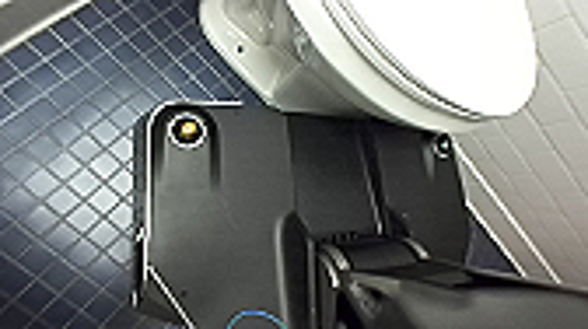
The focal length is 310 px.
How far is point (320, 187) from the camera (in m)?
0.584
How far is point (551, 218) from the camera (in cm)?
94.3
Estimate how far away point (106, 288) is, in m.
0.652
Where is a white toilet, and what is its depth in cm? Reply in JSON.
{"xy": [421, 64], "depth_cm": 44.2}
